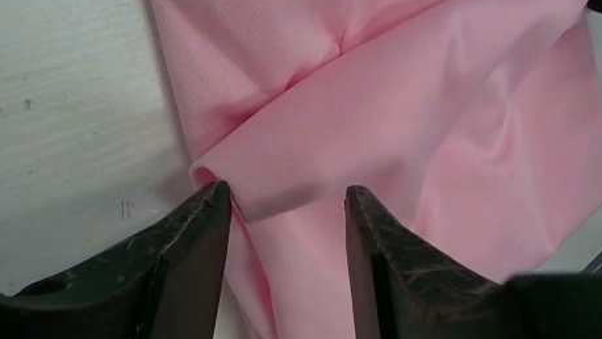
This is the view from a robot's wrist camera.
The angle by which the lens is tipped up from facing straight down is 40°.
